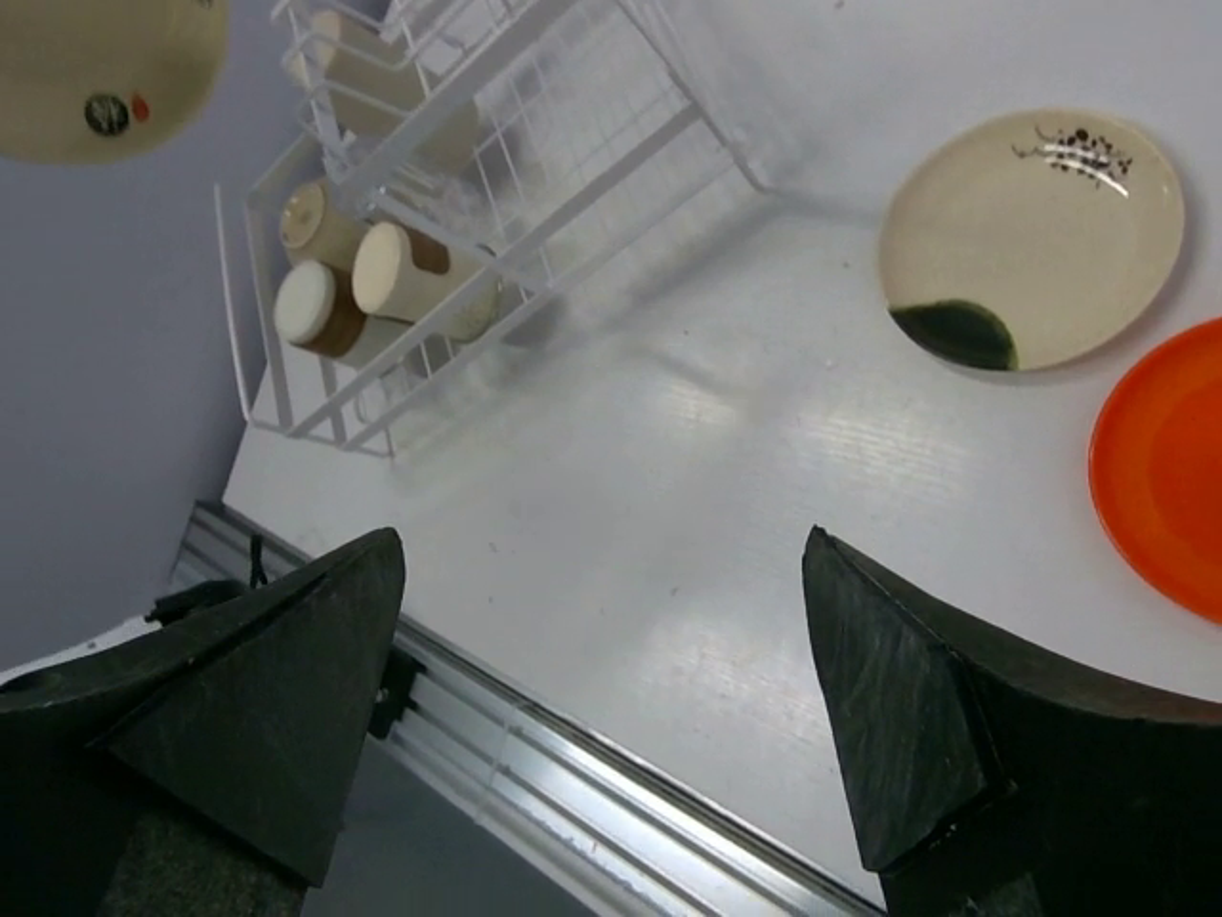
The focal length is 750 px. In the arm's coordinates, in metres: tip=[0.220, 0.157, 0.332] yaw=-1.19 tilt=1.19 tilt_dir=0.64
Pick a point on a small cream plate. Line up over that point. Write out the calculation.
Small cream plate: pixel (1032, 234)
Where the gripper would land: (939, 606)
Offset right in the image ≈ 0.069 m
Offset up in the image ≈ 0.204 m
Image right, in the arm's axes = (cos(yaw), sin(yaw)) = (cos(-1.19), sin(-1.19)) = (0.372, -0.928)
Image up, in the arm's axes = (-sin(yaw), cos(yaw)) = (0.928, 0.372)
Move = offset right · image right + offset up · image up = 0.069 · (0.372, -0.928) + 0.204 · (0.928, 0.372) = (0.215, 0.012) m
Goal = tip + move = (0.220, 0.157) + (0.215, 0.012) = (0.435, 0.169) m
Distance to move = √(0.215² + 0.012²) = 0.215 m
Lined up to begin with (within 0.02 m)? 0.215 ≥ 0.02, so no
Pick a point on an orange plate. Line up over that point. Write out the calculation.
Orange plate: pixel (1165, 469)
Where the gripper would land: (939, 606)
Offset right in the image ≈ 0.111 m
Offset up in the image ≈ 0.063 m
Image right, in the arm's axes = (cos(yaw), sin(yaw)) = (cos(-1.19), sin(-1.19)) = (0.372, -0.928)
Image up, in the arm's axes = (-sin(yaw), cos(yaw)) = (0.928, 0.372)
Move = offset right · image right + offset up · image up = 0.111 · (0.372, -0.928) + 0.063 · (0.928, 0.372) = (0.100, -0.080) m
Goal = tip + move = (0.220, 0.157) + (0.100, -0.080) = (0.320, 0.077) m
Distance to move = √(0.100² + (-0.080)²) = 0.128 m
Lined up to begin with (within 0.02 m)? 0.128 ≥ 0.02, so no
